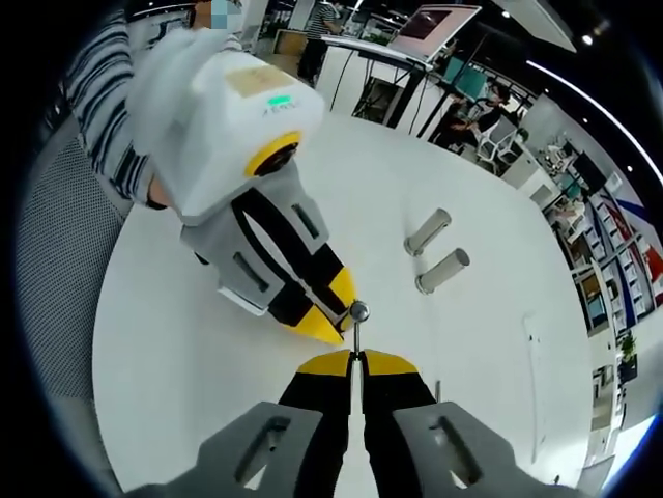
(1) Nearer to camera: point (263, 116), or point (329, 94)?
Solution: Point (263, 116).
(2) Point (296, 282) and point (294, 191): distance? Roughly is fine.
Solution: 0.06 m.
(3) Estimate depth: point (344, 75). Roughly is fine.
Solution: 1.32 m.
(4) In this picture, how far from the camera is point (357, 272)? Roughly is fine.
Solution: 0.22 m.
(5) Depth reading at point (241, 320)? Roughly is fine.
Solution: 0.16 m.
